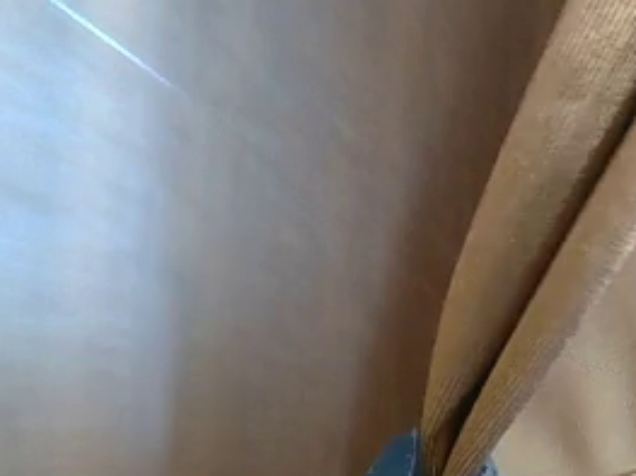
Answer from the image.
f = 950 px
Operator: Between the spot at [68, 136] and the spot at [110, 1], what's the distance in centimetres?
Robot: 3 centimetres
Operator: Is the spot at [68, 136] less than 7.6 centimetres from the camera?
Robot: No
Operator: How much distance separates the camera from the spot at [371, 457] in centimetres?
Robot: 18 centimetres
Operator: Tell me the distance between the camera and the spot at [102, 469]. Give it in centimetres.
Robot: 17 centimetres
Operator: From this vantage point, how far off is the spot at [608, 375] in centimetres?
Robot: 19 centimetres
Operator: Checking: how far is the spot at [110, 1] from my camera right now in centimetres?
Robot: 18 centimetres
